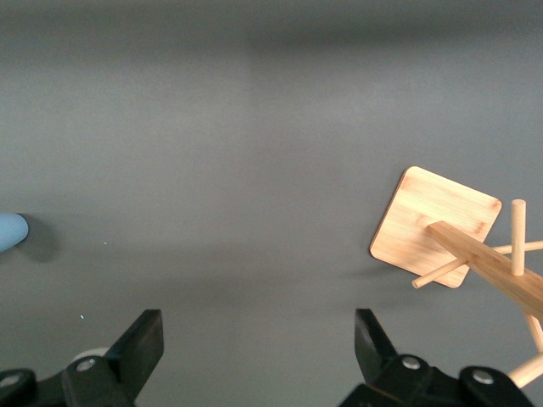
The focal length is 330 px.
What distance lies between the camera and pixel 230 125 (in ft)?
1.768

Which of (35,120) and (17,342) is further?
(17,342)

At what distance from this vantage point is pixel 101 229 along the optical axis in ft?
1.918

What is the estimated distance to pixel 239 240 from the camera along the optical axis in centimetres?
57.0

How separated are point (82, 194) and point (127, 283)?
17.8cm

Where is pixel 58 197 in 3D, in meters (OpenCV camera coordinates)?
(-0.383, -0.014, 0.581)

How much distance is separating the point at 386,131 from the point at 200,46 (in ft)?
1.073

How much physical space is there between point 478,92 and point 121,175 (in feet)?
1.953

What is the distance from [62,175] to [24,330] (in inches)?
12.54

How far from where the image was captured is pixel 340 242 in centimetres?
55.8

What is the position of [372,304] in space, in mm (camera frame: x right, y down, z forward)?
(173, 175, 572)

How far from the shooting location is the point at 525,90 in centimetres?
49.8

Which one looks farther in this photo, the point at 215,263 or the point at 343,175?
the point at 215,263

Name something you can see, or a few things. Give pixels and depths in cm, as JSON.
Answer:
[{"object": "cup", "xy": [13, 231], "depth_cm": 55.0}]

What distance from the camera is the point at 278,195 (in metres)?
0.552

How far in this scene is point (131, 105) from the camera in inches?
21.46

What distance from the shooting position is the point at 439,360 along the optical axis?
0.580 m

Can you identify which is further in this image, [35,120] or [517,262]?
[35,120]
